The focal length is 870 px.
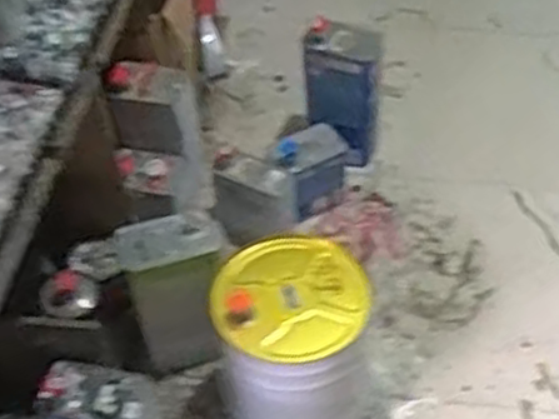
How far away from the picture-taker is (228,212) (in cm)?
178.1

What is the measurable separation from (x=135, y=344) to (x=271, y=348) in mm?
425

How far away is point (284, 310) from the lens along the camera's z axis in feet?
4.48

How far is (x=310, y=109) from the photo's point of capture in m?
1.82

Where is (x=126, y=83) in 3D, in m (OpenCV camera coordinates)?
(-0.307, -0.254, 1.794)

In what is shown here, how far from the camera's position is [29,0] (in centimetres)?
129.2

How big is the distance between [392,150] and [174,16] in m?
0.55

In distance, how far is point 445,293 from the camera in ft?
5.62

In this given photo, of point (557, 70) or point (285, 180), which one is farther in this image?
point (557, 70)

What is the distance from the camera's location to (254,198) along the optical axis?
1766 mm

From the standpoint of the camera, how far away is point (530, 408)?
5.019 ft

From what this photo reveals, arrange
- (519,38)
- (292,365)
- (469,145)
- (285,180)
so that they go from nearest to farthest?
(292,365), (285,180), (469,145), (519,38)

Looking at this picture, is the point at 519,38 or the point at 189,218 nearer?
the point at 189,218

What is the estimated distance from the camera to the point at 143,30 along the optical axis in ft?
6.02

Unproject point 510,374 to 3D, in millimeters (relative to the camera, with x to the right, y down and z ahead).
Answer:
(428, 305, 1579)

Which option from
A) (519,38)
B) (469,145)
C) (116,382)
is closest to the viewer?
(116,382)

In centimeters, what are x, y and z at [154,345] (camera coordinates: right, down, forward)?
(-22.3, 24.5, 156.3)

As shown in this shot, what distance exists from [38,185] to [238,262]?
1.248 ft

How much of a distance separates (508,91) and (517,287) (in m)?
0.53

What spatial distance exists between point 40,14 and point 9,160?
0.977ft

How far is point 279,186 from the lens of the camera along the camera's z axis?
174.7cm

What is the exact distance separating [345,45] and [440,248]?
17.91 inches
